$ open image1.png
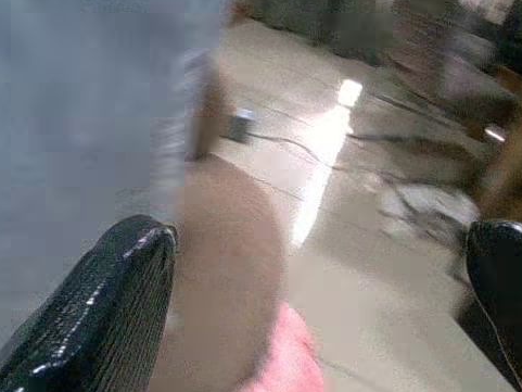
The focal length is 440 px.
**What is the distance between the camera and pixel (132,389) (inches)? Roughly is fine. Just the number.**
3

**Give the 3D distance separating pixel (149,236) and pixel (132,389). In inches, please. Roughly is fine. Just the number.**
1

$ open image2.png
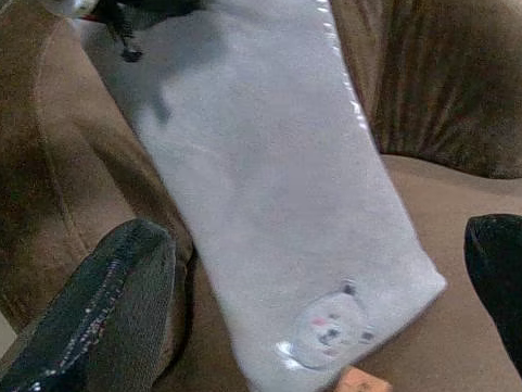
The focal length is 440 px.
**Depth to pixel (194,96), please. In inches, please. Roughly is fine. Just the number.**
17

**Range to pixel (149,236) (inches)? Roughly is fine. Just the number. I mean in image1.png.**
3

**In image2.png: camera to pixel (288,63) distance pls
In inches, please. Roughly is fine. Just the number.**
18

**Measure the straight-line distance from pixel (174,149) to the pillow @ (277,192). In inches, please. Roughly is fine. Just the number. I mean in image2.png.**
4

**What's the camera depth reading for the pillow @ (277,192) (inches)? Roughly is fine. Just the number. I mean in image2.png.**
18

